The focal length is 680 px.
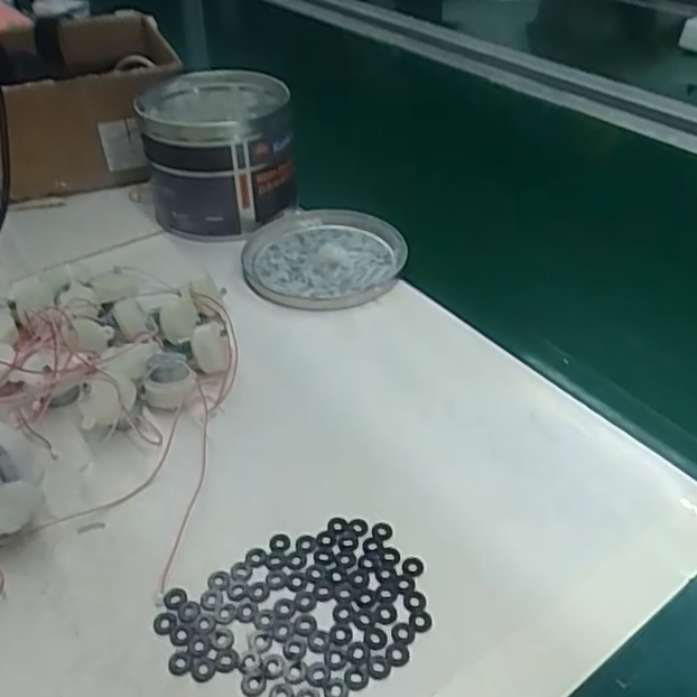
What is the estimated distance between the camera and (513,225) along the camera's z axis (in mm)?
1199

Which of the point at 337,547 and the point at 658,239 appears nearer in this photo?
the point at 337,547

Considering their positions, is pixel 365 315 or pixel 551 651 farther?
pixel 365 315

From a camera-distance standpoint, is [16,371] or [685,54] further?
[685,54]

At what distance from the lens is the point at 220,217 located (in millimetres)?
563

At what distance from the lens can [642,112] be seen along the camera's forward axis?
30.66 inches

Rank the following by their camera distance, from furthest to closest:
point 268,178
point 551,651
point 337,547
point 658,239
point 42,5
point 42,5
point 658,239
point 268,178
point 337,547
point 551,651

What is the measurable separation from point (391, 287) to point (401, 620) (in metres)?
0.27

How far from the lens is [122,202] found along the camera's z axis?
631 millimetres

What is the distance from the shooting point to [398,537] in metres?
0.35

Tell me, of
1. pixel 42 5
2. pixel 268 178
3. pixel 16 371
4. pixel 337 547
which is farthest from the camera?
pixel 42 5

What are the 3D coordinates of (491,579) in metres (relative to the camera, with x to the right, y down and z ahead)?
(0.070, 0.113, 0.332)

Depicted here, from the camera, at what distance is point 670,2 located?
1.30 m

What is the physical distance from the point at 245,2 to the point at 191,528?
3.876ft

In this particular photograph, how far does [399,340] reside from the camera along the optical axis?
1.534 ft

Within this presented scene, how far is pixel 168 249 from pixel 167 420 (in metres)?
0.21

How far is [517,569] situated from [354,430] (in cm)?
12.4

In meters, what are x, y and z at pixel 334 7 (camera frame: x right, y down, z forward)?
(-0.025, -0.620, 1.238)

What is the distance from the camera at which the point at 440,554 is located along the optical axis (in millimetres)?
342

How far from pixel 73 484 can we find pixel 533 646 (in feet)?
0.84

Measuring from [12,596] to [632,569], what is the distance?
30.0 centimetres

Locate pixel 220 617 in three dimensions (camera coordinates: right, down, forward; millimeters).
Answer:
(-60, 125, 317)

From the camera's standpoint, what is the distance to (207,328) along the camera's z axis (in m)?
0.44
